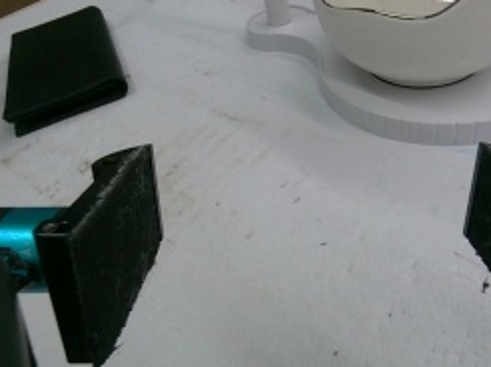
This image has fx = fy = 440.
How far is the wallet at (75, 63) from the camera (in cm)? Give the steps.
Actual size ≈ 9.3 cm
Opposite edges: (7, 89), (114, 49)
Size in pixels = sqrt((114 - 7)^2 + (89 - 49)^2) = 114 px
Distance from the camera = focal length * actual size / size in pixels = 440 * 9.3 / 114 = 35.9 cm
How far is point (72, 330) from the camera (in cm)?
7.3
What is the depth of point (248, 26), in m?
0.370
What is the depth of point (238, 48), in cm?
37.4
